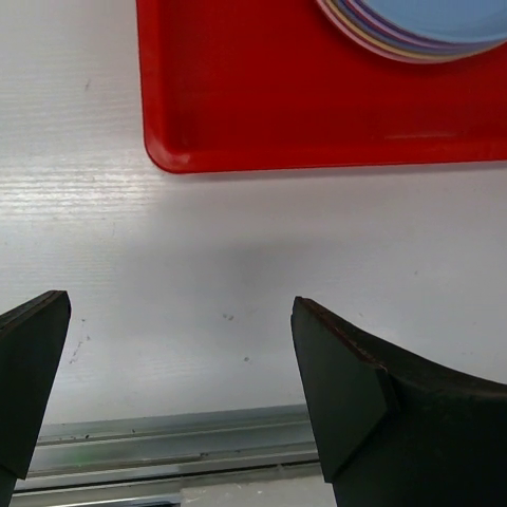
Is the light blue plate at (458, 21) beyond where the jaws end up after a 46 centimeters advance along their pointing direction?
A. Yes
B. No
B
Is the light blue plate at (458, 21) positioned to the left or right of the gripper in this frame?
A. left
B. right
B
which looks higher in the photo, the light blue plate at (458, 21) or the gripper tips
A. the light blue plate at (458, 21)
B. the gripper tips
A
